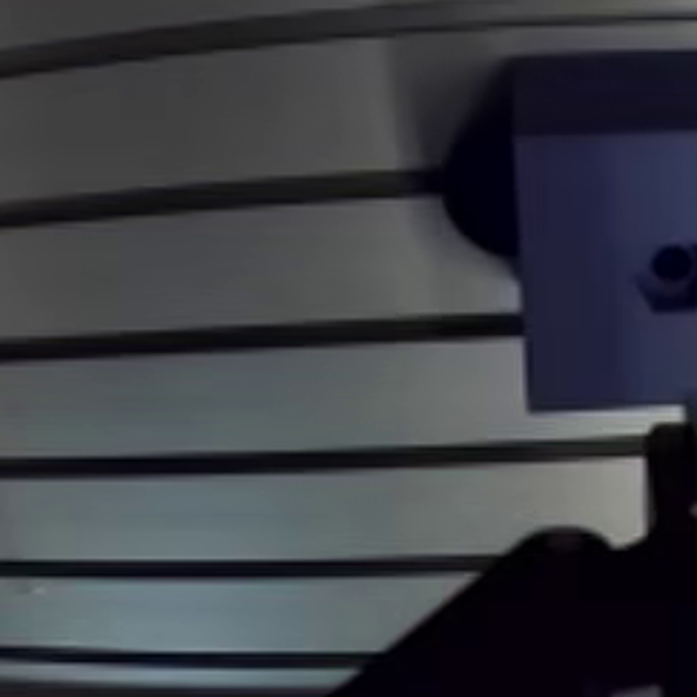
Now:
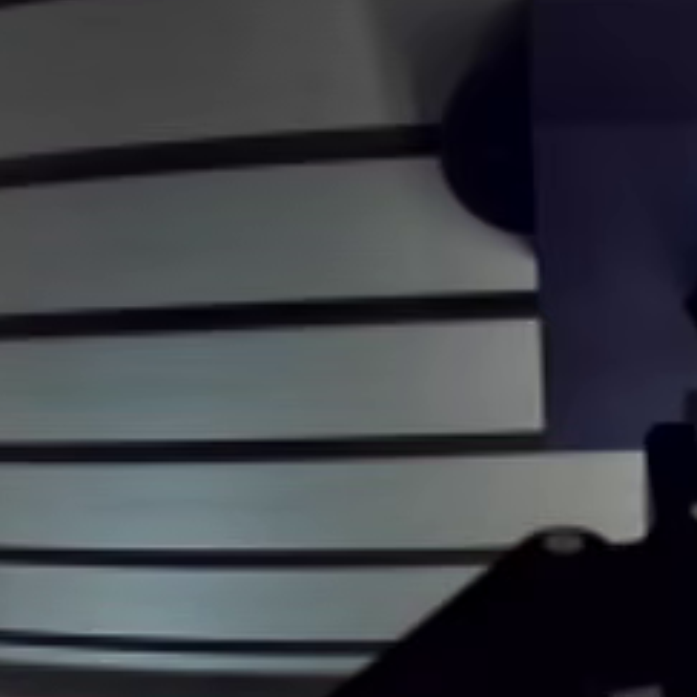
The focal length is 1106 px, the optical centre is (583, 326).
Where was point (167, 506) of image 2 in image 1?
[199, 517]
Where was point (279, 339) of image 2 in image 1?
[304, 358]
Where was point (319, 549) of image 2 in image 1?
[333, 560]
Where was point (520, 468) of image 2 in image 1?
[518, 476]
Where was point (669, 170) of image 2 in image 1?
[615, 170]
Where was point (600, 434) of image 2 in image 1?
[570, 397]
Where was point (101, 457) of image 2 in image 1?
[143, 471]
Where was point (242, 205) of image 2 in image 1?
[277, 237]
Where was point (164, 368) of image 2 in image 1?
[204, 385]
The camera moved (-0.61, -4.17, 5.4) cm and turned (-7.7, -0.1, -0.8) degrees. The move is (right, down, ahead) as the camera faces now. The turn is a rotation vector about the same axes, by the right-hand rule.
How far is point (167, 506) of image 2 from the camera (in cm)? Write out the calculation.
Same point in image 1: (199, 517)
Lens distortion: too large to triangulate
Estimated depth ≈ 33.3 cm
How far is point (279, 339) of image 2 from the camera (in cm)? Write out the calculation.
Same point in image 1: (304, 358)
Lens distortion: too large to triangulate
Estimated depth ≈ 29.5 cm
